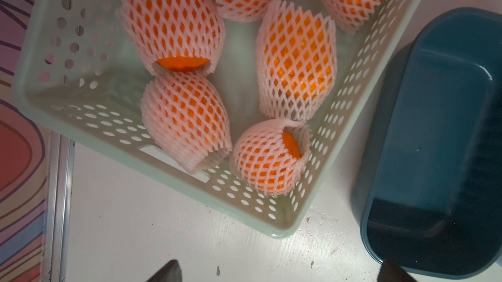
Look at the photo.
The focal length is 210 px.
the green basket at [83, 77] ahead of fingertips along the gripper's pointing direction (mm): 148
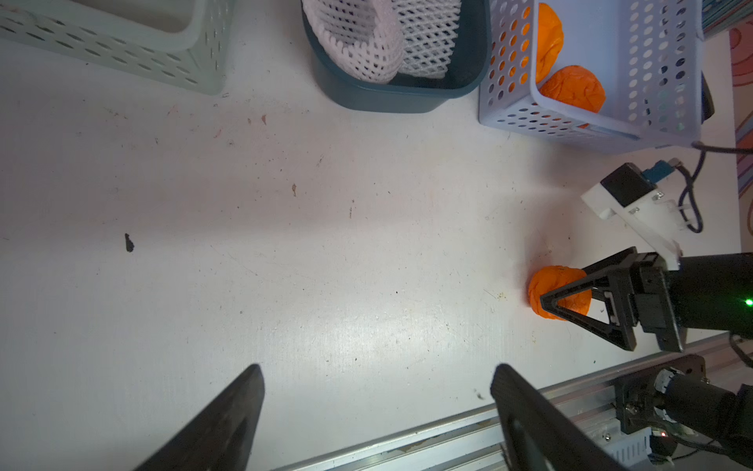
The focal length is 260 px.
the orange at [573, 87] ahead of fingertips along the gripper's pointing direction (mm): 250
